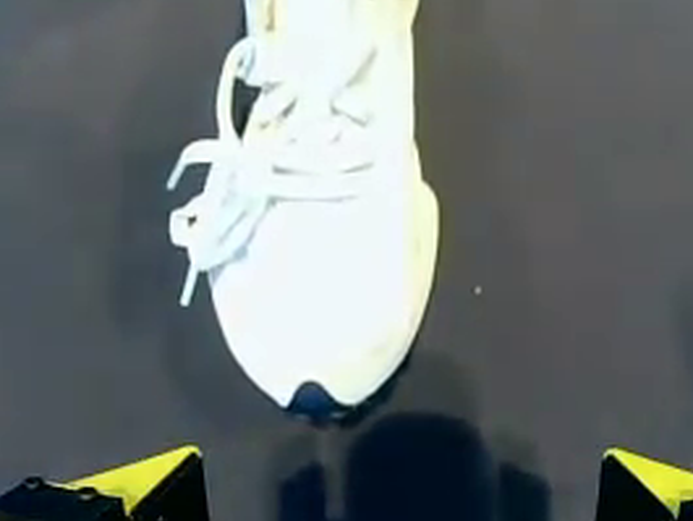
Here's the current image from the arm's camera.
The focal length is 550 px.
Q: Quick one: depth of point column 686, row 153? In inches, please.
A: The depth is 10.6 in.
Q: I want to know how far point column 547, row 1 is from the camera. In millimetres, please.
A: Around 304 mm.
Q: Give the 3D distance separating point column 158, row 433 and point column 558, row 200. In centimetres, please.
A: 24.2 cm
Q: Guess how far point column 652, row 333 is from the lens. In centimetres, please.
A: Its depth is about 24.9 cm.
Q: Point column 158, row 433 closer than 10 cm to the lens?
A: no
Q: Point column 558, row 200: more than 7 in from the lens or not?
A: yes
